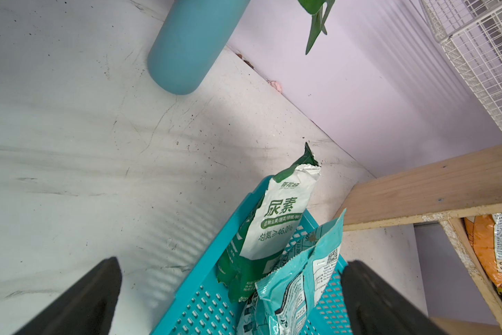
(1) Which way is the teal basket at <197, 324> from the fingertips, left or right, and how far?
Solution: 4.8 centimeters left.
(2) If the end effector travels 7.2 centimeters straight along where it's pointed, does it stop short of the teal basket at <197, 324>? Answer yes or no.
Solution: Yes.
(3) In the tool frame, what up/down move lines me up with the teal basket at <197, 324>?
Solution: 24.6 centimeters down.
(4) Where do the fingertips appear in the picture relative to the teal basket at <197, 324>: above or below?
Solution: Above.
